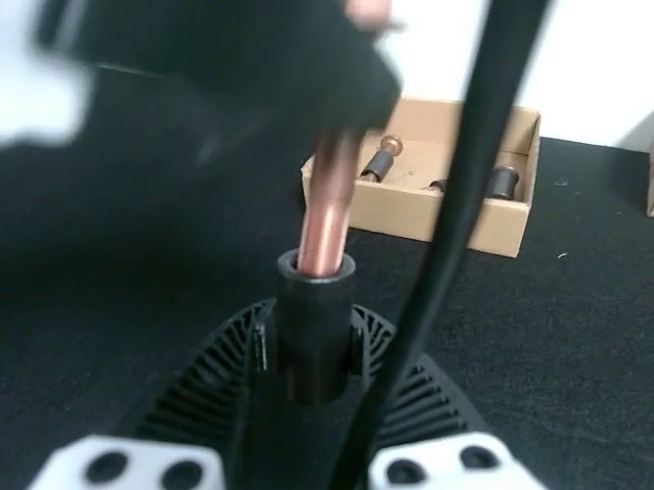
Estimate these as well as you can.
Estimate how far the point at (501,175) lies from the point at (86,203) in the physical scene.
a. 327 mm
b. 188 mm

a

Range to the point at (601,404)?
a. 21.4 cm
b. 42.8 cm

a

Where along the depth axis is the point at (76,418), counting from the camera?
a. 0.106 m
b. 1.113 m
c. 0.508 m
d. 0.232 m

d

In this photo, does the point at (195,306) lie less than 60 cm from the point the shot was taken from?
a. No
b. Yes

b

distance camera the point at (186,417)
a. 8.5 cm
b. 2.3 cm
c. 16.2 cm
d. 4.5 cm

a

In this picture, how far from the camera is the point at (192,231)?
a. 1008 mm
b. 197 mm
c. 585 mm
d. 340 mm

d

